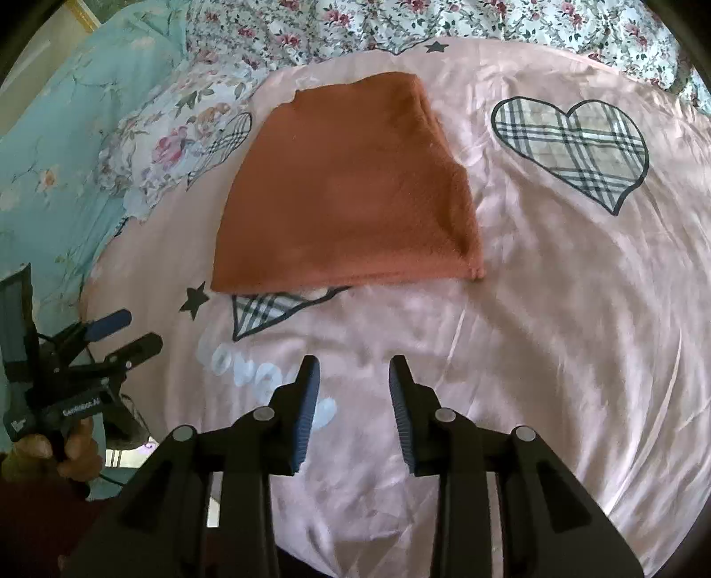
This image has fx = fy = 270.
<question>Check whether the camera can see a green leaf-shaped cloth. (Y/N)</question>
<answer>N</answer>
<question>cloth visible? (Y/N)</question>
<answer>Y</answer>
